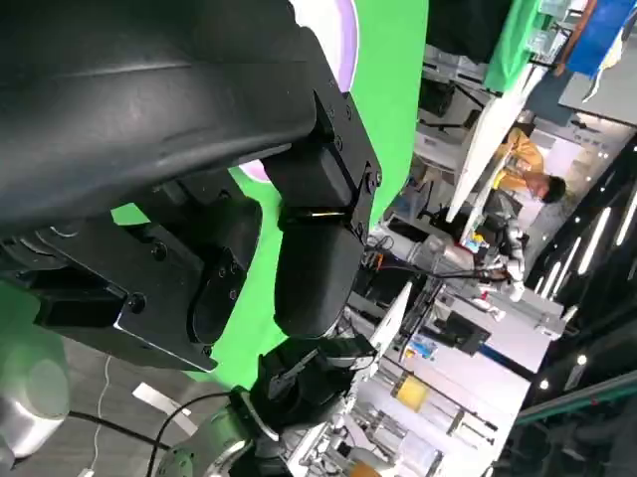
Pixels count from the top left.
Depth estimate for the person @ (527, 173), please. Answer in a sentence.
Looking through the camera, the person @ (527, 173) is about 2.63 meters away.
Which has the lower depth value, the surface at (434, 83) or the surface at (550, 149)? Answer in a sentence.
Depth-wise, of the surface at (434, 83) and the surface at (550, 149), the nearer is the surface at (434, 83).
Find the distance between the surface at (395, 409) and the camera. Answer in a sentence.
The distance between the lens and the surface at (395, 409) is 2.97 meters.
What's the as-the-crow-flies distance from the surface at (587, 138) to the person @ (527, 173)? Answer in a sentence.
The segment joining the surface at (587, 138) and the person @ (527, 173) has a length of 2.05 meters.
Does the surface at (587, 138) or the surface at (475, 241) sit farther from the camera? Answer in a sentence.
Seen from the camera, of the surface at (587, 138) and the surface at (475, 241) the further one is the surface at (587, 138).
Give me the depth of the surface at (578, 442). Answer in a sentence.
The range from the camera to the surface at (578, 442) is 3.06 meters.
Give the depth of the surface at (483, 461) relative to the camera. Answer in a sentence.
The image puts the surface at (483, 461) at a depth of 3.03 meters.
